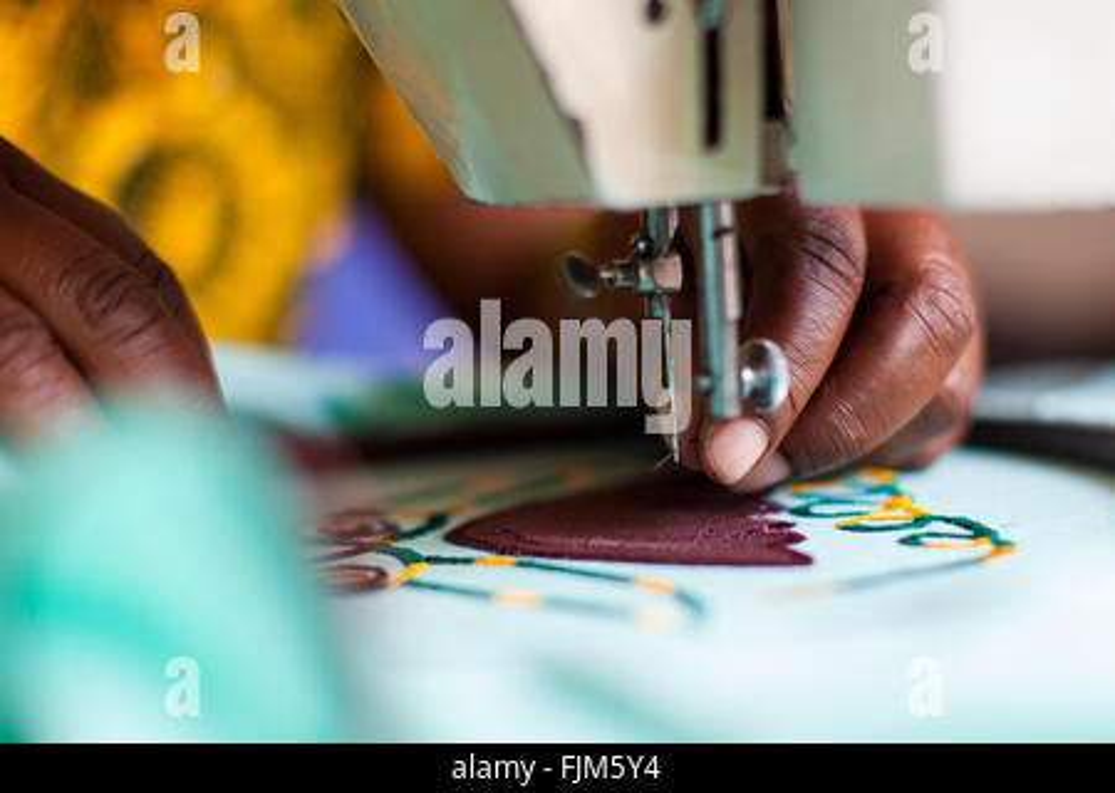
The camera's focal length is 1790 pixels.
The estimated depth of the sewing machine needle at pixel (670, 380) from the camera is 0.29 m.
